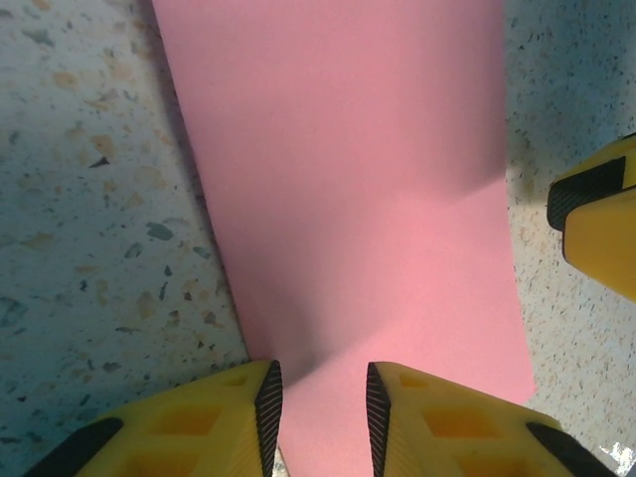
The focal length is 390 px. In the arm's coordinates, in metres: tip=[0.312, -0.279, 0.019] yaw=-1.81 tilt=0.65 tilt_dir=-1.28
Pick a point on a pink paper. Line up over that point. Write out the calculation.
Pink paper: at (345, 118)
Where the gripper would land: (307, 367)
Error right in the image ≈ 0.010 m
Error up in the image ≈ 0.062 m
Image right, in the arm's axes = (cos(yaw), sin(yaw)) = (cos(-1.81), sin(-1.81)) = (-0.237, -0.972)
Image up, in the arm's axes = (-sin(yaw), cos(yaw)) = (0.972, -0.237)
Move = error right × image right + error up × image up = 0.010 × (-0.237, -0.972) + 0.062 × (0.972, -0.237) = (0.058, -0.024) m
Target = tip + move = (0.312, -0.279) + (0.058, -0.024) = (0.370, -0.303) m
Distance to move = √(0.058² + (-0.024)²) = 0.063 m
Lined up before the move (within 0.02 m)? 0.063 ≥ 0.02, so no
